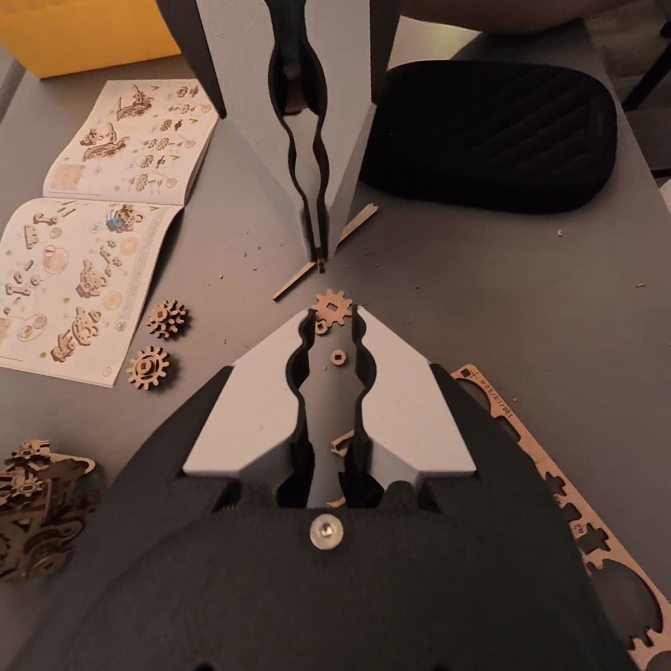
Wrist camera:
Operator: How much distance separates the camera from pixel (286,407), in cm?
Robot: 8.0 cm
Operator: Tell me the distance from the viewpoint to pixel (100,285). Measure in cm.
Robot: 21.5 cm
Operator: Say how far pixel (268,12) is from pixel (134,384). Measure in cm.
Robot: 20.9 cm
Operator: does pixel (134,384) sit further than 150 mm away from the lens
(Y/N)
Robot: Y
